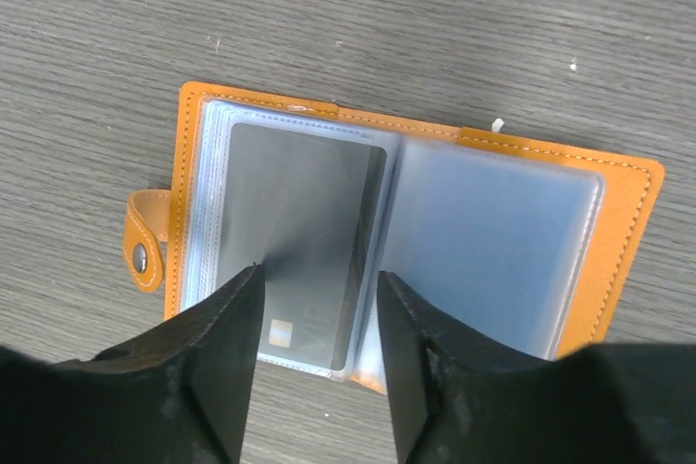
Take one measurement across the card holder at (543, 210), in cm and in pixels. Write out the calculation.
Physical span ≈ 17.6 cm
Edge pixels: (128, 207), (617, 294)
Span in the image = √((617 − 128)² + (294 − 207)²) = 497 px
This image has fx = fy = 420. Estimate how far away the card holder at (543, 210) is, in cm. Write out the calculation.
Distance = focal length × physical span ÷ span in the image = 420 × 17.6 ÷ 497 = 14.9 cm
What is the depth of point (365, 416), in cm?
17.9
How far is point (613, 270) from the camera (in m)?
0.15
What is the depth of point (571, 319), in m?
0.15
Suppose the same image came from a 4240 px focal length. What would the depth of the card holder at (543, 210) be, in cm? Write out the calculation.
Distance = focal length × physical span ÷ span in the image = 4240 × 17.6 ÷ 497 = 150.1 cm
